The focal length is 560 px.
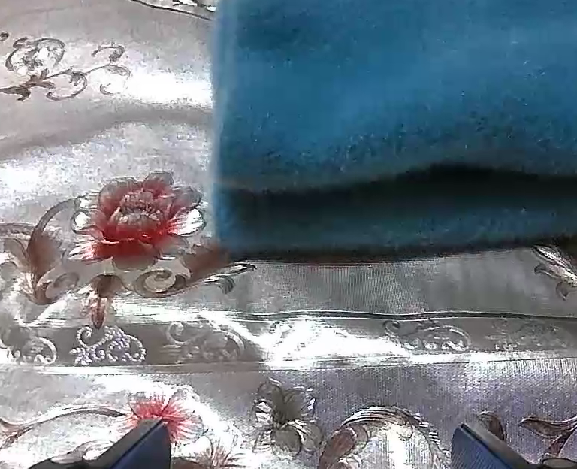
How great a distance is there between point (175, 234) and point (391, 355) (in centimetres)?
9.7

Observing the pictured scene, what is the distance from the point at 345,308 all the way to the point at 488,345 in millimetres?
49

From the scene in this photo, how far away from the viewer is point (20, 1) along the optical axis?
1.137ft

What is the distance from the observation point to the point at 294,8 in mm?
210

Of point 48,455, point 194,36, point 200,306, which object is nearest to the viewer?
point 48,455

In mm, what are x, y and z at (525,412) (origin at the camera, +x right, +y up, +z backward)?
(73, -53, -155)

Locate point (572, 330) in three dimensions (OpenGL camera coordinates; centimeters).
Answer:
(9.5, -3.0, -17.0)

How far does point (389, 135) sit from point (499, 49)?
5.8 cm

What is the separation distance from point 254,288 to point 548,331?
0.102m

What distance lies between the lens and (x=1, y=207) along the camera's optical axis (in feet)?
0.749

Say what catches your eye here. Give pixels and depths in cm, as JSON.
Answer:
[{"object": "folded teal fleece garment", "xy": [443, 57], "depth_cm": 19.1}, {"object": "silver floral bedspread", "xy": [7, 200], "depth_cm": 23.1}]

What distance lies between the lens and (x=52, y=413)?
0.172m

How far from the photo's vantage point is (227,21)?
0.214 m

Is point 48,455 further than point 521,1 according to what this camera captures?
No

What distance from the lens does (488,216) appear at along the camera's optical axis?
0.632ft

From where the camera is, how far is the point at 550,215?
0.191 metres

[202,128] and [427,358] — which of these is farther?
[202,128]

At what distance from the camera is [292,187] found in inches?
7.18
